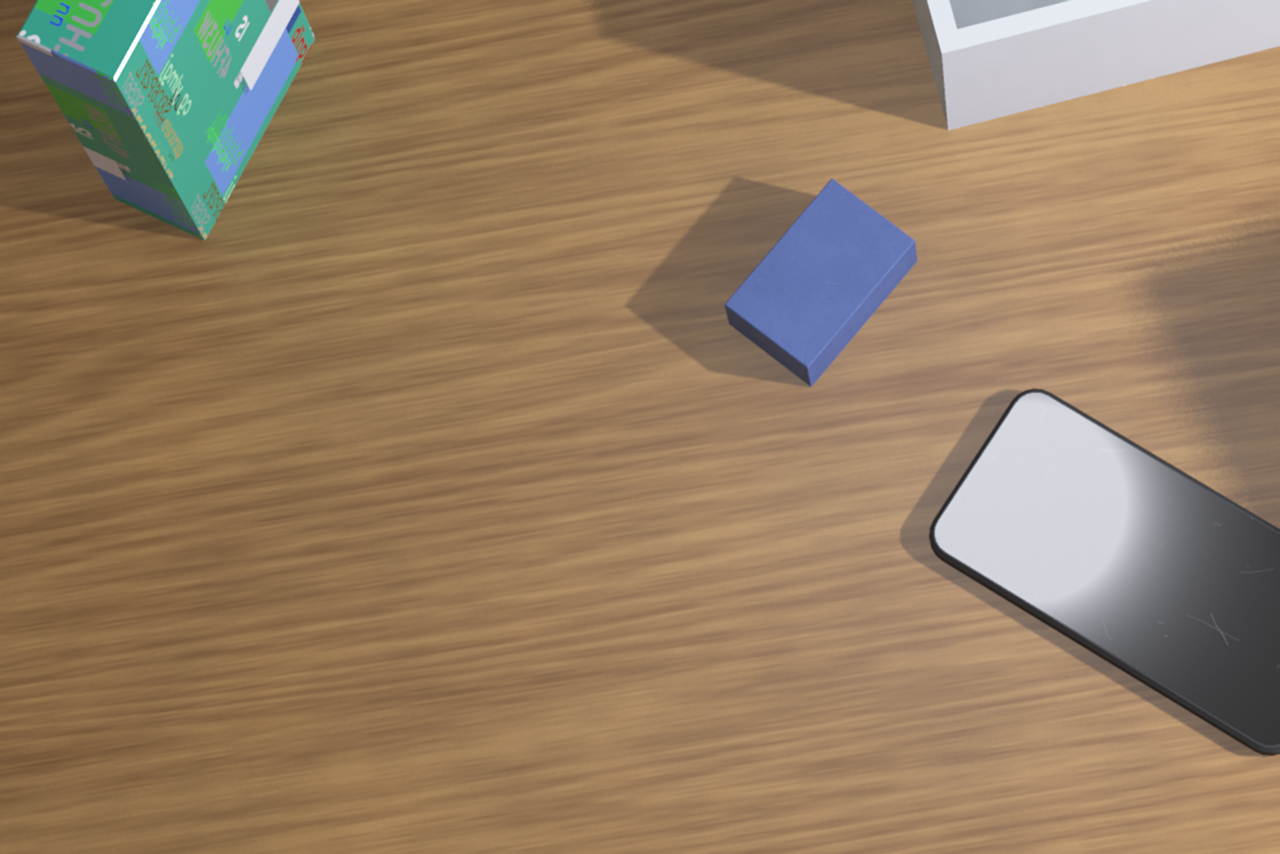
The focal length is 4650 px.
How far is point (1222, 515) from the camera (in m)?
1.57
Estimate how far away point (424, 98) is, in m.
1.65
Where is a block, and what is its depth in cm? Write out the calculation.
Position in the image: (821, 282)
Endpoints: (763, 350), (878, 214)
Size in the image = sqrt((878 - 763)^2 + (350 - 214)^2) = 178 px
True size: about 6.1 cm
Distance = focal length * true size / size in the image = 4650 * 6.1 / 178 = 159.4 cm
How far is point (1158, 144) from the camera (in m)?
1.62
